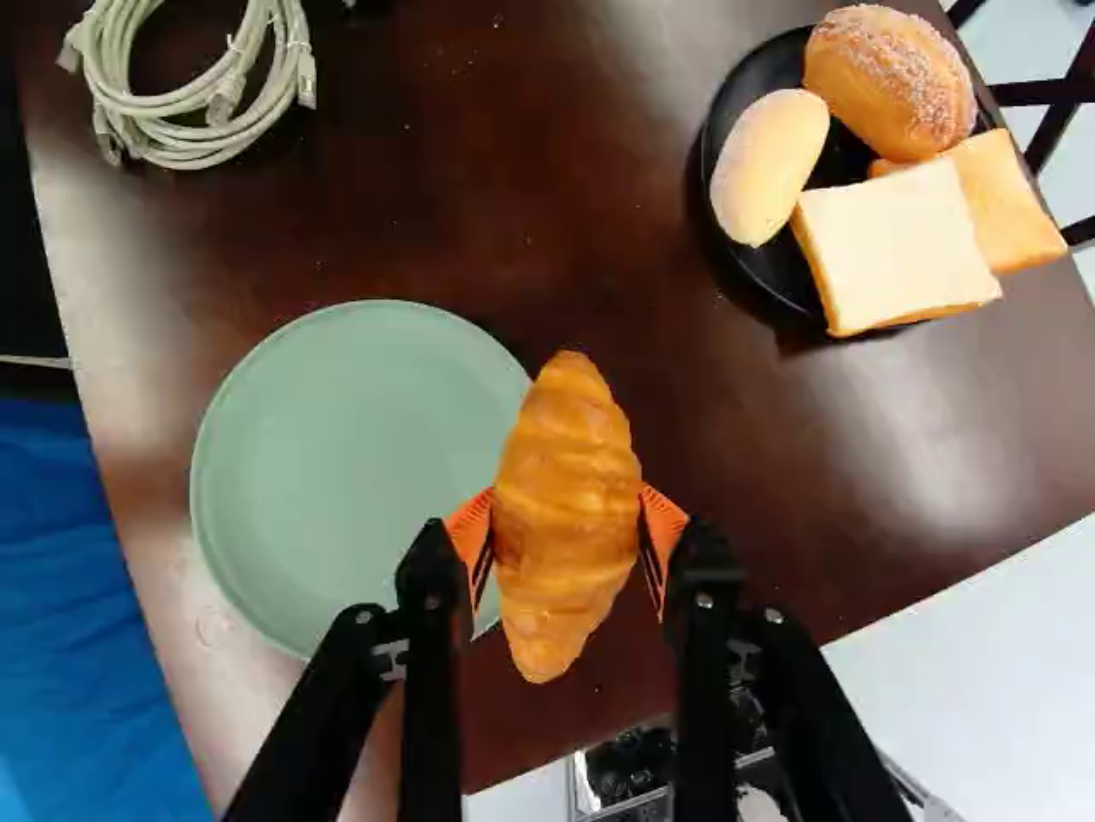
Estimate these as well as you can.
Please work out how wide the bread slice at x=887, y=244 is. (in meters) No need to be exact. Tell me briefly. In reality, the bread slice at x=887, y=244 is 0.11 metres wide.
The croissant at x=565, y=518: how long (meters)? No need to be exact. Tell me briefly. The physical length of the croissant at x=565, y=518 comes to roughly 0.13 metres.
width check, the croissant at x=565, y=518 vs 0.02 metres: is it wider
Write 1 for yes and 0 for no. 1
